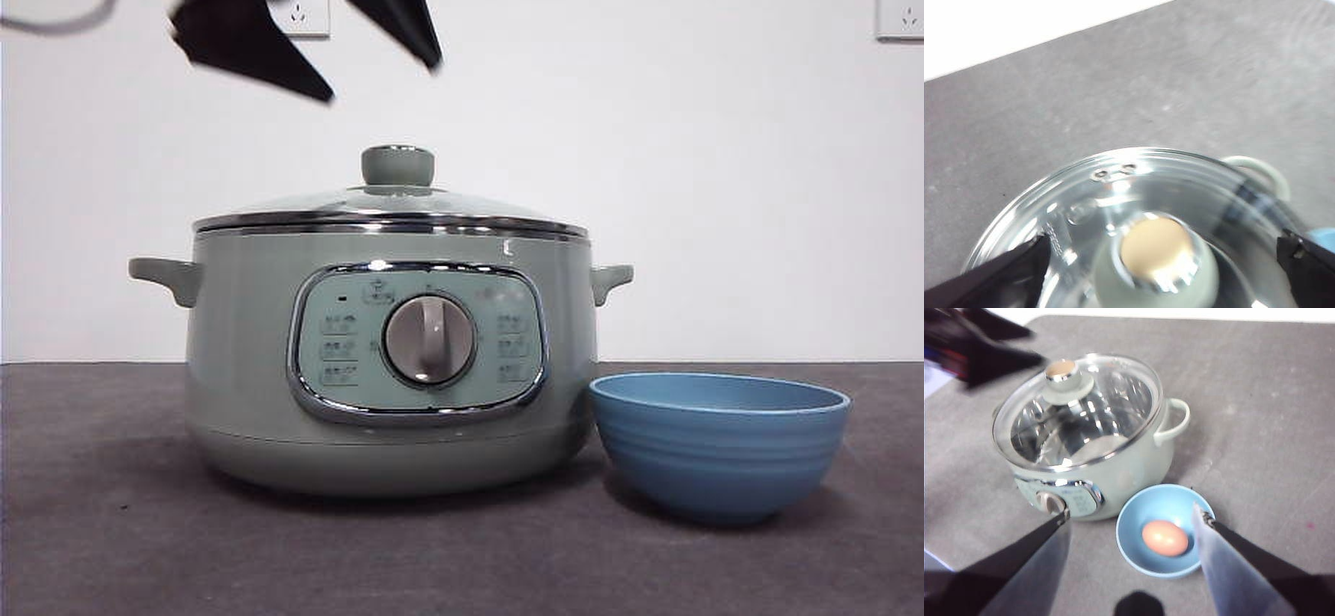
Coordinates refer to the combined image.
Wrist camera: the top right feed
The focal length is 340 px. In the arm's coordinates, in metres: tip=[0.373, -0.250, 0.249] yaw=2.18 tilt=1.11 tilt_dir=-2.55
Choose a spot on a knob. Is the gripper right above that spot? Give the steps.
Knob: pixel (1156, 273)
Spot straight below the gripper: (1162, 305)
Error right in the picture: about -0.003 m
Error up in the picture: about 0.007 m
Picture right, in the arm's axes = (cos(yaw), sin(yaw)) = (cos(2.18), sin(2.18)) = (-0.572, 0.820)
Picture up, in the arm's axes = (-sin(yaw), cos(yaw)) = (-0.820, -0.572)
Move = error right * picture right + error up * picture up = -0.003 * (-0.572, 0.820) + 0.007 * (-0.820, -0.572) = (-0.004, -0.006) m
Goal = tip + move = (0.373, -0.250) + (-0.004, -0.006) = (0.369, -0.256) m
Length of the move = sqrt((-0.004)^2 + (-0.006)^2) = 0.007 m
Lined up (within 0.02 m)? 0.007 < 0.02, so yes
